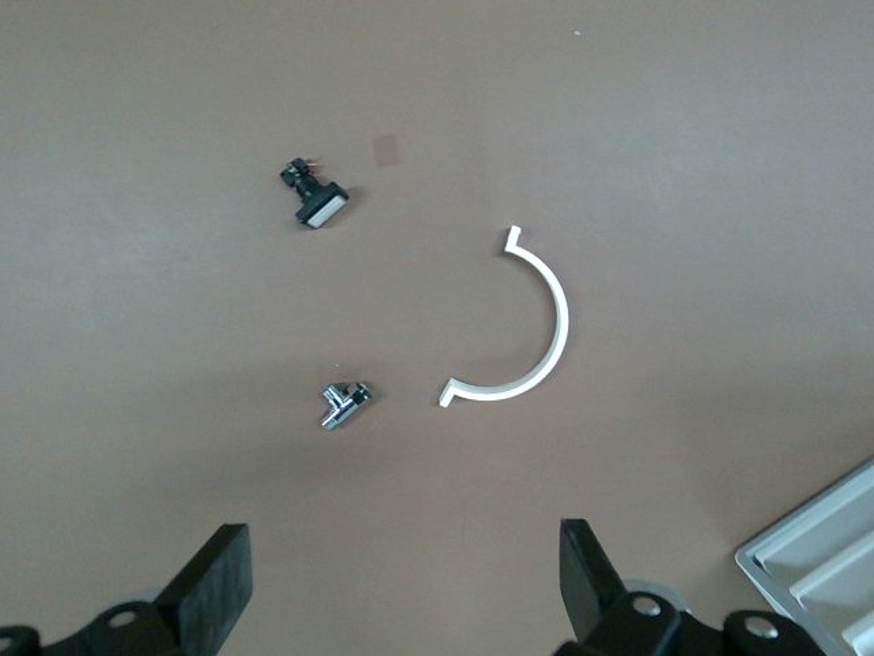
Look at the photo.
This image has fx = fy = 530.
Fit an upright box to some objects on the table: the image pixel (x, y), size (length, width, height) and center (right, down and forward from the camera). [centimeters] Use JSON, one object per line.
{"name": "silver metal tee fitting", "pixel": [343, 403], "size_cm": [6.2, 3.5, 1.8], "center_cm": [-10.1, 7.6, 55.2]}

